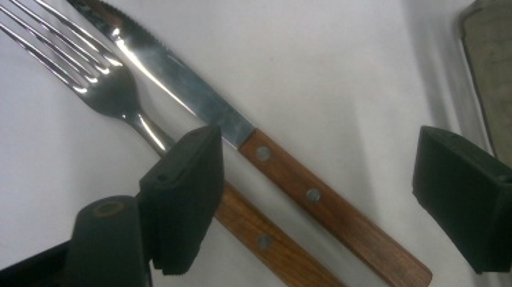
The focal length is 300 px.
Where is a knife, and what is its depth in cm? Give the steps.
Location: (369, 243)
Endpoints: (237, 150), (255, 128)
Span in pixels = √((255 - 237)² + (150 - 128)²) = 28 px
Real span ≈ 1.2 cm
Depth = focal length · real span / span in pixels = 300 · 1.2 / 28 = 12.9 cm
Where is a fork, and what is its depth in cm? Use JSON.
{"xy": [91, 72], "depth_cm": 13.4}
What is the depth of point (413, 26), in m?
0.143
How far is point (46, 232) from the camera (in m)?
0.129
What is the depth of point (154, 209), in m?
0.062
